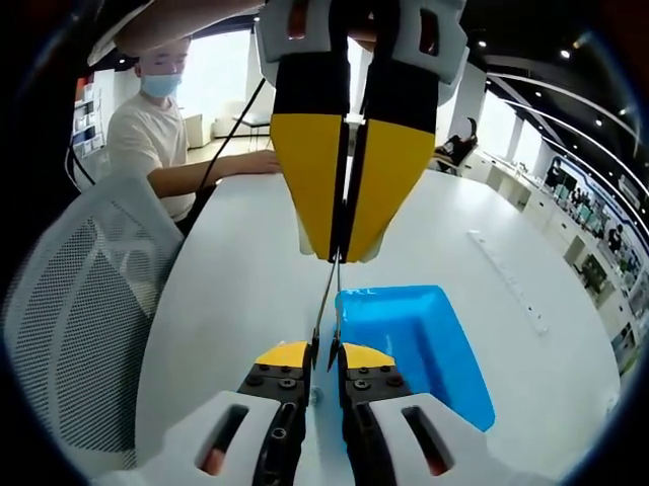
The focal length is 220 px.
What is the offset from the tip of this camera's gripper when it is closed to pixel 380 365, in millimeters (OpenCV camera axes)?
(19, -12, -46)

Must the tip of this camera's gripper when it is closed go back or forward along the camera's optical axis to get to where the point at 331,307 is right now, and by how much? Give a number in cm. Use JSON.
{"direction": "forward", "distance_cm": 11.6}

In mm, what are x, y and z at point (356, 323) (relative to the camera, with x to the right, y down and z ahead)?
(32, 82, 219)

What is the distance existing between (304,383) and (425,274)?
0.918ft

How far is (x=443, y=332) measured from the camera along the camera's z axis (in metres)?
0.189

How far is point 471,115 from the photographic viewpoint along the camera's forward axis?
9.314ft

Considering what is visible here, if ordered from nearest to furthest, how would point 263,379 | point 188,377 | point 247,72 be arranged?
point 263,379, point 188,377, point 247,72

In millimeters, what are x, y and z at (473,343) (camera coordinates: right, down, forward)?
(189, 125, 209)

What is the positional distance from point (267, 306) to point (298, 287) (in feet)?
0.155

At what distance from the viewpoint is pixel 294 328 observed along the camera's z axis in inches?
8.42

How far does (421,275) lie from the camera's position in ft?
0.978

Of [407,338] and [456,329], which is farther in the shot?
[407,338]

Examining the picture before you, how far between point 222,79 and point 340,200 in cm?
455.1

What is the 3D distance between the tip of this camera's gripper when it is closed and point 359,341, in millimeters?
95

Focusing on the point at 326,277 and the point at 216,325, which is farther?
the point at 326,277

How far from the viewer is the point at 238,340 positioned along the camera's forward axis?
0.631 feet

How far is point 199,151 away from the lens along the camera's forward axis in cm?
296.2

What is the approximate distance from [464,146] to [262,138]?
3481 mm

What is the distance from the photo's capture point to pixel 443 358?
0.179m

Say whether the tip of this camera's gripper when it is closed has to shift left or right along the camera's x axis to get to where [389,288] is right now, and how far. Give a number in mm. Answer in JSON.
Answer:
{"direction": "right", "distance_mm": 58}

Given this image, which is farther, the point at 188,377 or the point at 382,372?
the point at 188,377

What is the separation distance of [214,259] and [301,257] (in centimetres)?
12.6

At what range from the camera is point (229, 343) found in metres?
0.187

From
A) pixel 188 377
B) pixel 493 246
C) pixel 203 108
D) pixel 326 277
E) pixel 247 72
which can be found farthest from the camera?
pixel 203 108

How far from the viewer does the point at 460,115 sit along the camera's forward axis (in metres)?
2.876

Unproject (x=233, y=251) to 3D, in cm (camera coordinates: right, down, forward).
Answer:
(-13.5, 0.6, 29.1)

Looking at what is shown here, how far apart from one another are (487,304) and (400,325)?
17.4 centimetres
